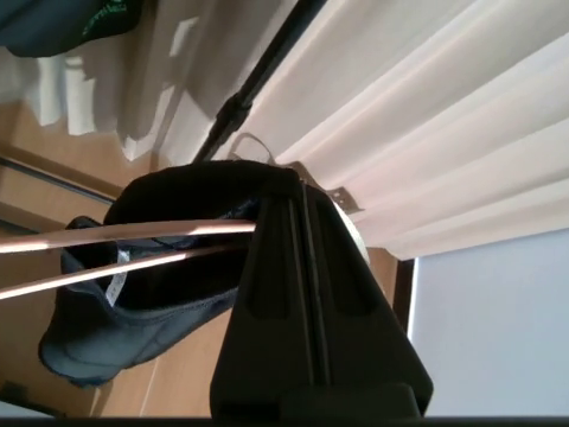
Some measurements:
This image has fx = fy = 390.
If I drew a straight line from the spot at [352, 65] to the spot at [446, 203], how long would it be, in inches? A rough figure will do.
~22 inches
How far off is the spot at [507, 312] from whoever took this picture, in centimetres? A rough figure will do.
~111 centimetres
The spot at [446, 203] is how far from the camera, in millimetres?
~1078 millimetres
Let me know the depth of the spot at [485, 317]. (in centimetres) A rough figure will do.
~117 centimetres
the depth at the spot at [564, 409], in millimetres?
~921 millimetres
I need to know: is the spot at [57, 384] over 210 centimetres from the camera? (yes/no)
no
